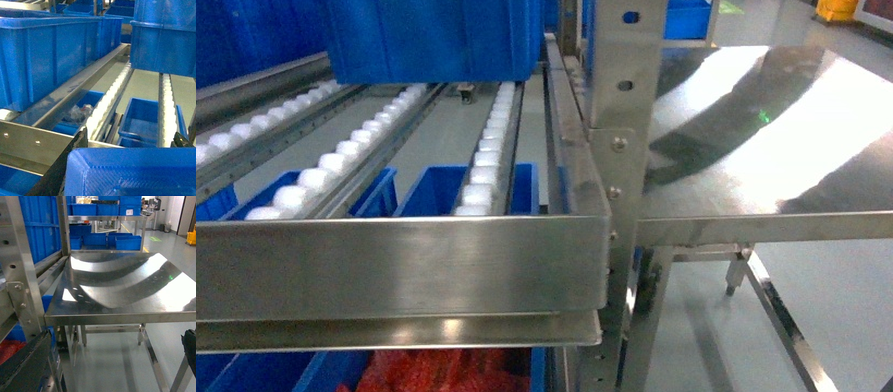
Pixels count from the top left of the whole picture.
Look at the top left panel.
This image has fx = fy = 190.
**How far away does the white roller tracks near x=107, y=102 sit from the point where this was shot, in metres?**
About 0.454 metres from the camera.

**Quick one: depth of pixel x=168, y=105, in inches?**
It's 17.7 inches away.

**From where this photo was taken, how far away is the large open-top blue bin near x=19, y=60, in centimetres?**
Roughly 34.4 centimetres.

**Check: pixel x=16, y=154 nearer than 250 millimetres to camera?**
no

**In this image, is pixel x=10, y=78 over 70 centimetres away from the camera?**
no

